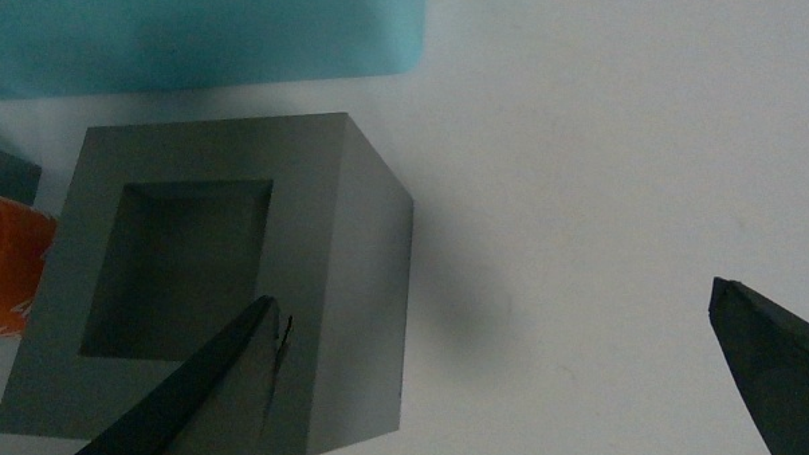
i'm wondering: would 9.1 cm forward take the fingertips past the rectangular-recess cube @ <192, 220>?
Yes.
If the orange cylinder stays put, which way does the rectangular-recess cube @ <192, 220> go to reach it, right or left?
Left.
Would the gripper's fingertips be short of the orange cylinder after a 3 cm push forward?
Yes.
